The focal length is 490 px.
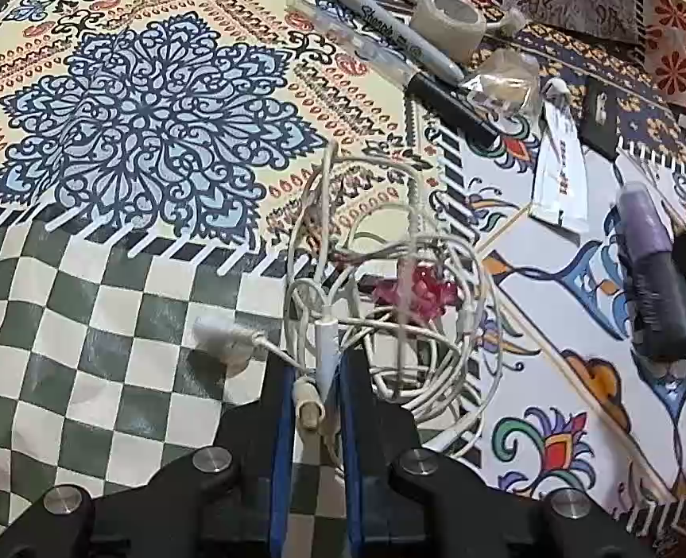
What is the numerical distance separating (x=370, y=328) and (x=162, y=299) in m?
0.066

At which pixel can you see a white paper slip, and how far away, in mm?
[560,176], 209 mm

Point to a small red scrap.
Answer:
(420, 292)

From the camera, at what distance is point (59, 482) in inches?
4.31

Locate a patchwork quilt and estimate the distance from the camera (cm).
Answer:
[131, 113], 17.4 cm

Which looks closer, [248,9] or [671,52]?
[248,9]

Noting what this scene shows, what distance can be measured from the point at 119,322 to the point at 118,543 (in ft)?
0.279

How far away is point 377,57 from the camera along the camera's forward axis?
0.222m

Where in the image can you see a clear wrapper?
(505, 81)

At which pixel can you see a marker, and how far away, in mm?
(401,29), 225 mm

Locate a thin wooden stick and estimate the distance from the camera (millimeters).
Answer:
[580, 387], 166 millimeters

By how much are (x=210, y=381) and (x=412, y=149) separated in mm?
124

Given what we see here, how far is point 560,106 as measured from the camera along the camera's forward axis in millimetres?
233

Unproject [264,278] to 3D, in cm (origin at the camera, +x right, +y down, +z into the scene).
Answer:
(-2.5, 0.0, 15.5)

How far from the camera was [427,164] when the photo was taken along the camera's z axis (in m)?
0.196

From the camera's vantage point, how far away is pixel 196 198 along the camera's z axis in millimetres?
163

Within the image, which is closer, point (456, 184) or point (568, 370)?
point (568, 370)

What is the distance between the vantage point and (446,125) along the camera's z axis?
211 mm

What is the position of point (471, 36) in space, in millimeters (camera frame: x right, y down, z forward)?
(67, -123, 222)

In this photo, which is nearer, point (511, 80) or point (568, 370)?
point (568, 370)

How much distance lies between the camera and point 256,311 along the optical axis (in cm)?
15.0

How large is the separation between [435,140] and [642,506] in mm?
177

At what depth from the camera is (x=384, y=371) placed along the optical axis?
0.151 meters
